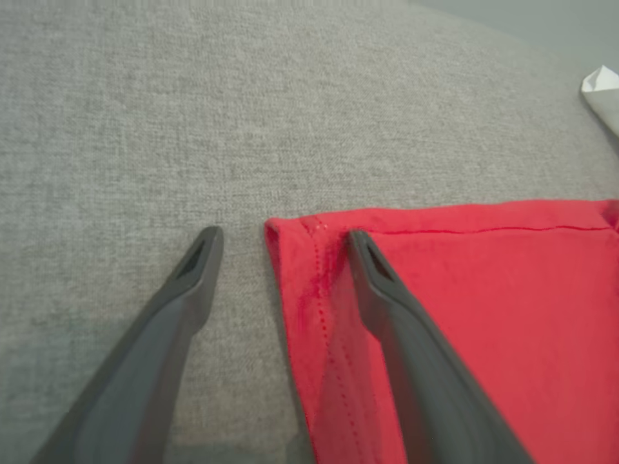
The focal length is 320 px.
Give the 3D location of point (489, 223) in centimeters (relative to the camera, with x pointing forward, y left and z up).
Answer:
(14.0, -7.6, 0.3)

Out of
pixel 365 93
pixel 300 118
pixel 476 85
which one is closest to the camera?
pixel 300 118

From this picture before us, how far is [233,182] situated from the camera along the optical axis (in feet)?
0.323

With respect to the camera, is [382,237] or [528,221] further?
[528,221]

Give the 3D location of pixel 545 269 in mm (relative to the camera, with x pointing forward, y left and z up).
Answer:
(142, -100, -16)

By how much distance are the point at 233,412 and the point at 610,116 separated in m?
0.330

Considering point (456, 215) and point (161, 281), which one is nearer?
point (161, 281)

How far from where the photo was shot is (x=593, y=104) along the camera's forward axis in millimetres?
252

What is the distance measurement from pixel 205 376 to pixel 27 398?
3.9 cm

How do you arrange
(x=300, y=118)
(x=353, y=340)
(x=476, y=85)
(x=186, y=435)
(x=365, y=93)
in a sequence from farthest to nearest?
1. (x=476, y=85)
2. (x=365, y=93)
3. (x=300, y=118)
4. (x=353, y=340)
5. (x=186, y=435)

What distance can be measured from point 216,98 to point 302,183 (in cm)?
4.3

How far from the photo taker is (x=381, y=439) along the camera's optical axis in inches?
3.51

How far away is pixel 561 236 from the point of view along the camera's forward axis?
0.508 ft

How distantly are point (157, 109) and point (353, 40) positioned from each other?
10.7 centimetres

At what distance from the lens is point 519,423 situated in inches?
4.37

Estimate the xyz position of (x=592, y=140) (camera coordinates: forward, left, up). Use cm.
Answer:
(22.5, -19.3, 6.2)

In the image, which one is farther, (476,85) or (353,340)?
(476,85)

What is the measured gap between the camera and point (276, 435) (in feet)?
0.266

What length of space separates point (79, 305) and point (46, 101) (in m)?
0.062

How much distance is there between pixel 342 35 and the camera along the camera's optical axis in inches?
6.00

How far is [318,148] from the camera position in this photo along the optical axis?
118 millimetres

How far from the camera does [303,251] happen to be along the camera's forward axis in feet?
0.326

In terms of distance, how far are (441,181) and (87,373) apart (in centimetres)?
14.0
